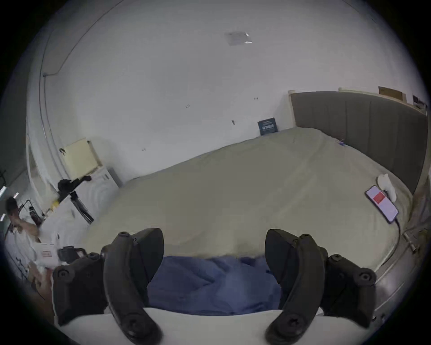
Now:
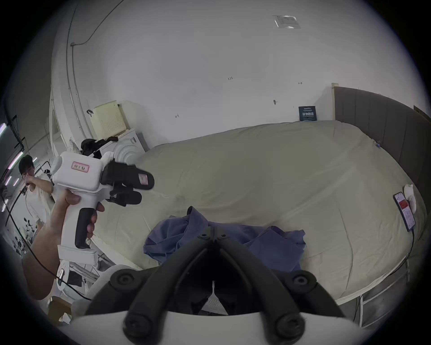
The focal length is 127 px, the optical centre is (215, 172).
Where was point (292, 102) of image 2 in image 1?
[250, 118]
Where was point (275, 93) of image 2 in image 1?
[233, 113]
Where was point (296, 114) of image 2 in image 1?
[256, 130]
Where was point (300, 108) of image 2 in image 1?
[259, 123]
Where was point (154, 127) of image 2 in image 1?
[124, 162]
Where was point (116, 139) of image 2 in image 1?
[89, 178]
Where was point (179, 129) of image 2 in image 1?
[147, 162]
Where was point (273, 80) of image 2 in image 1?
[229, 100]
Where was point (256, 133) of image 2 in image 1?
[218, 158]
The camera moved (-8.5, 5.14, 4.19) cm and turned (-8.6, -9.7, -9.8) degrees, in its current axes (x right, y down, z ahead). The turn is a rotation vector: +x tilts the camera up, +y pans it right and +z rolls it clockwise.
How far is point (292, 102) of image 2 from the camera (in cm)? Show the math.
Match in image 1: (250, 118)
Lens distortion: too large to triangulate
Depth by eye ≈ 88.0 cm
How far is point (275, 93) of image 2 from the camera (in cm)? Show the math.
Match in image 1: (233, 113)
Lens distortion: too large to triangulate
Depth by eye ≈ 88.6 cm
